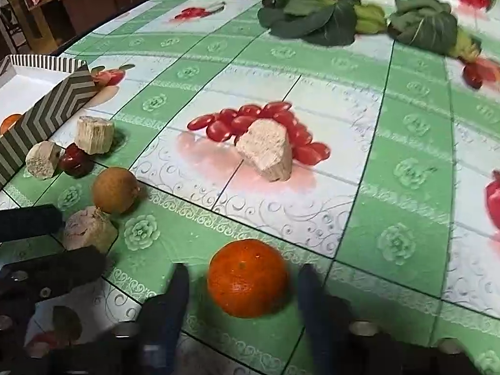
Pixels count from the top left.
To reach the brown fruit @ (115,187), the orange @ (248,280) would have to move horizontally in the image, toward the left.
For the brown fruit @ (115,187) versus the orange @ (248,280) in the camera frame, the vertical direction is up.
